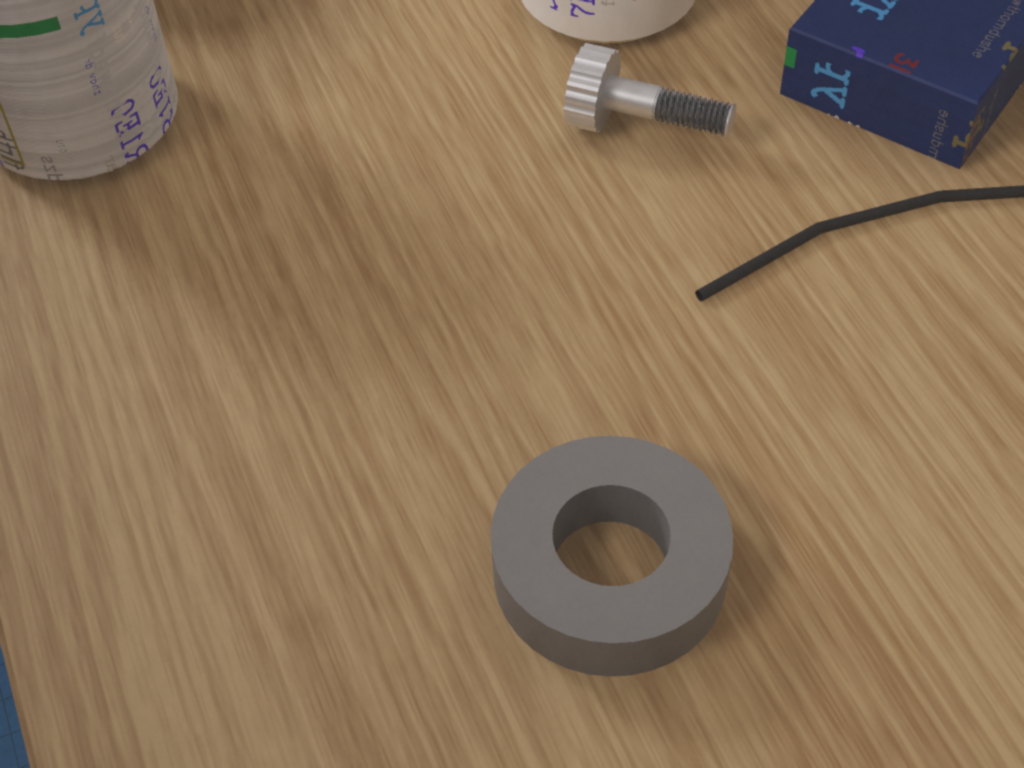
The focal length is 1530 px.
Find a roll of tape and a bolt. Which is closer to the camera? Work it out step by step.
Roll of tape: at (602, 614), depth ≈ 40.0 cm
Bolt: at (634, 98), depth ≈ 51.9 cm
Comparison: 40.0 < 51.9
Answer: roll of tape
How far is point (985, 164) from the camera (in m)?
0.52
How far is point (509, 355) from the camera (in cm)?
47.7
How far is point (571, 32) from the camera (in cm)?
55.7
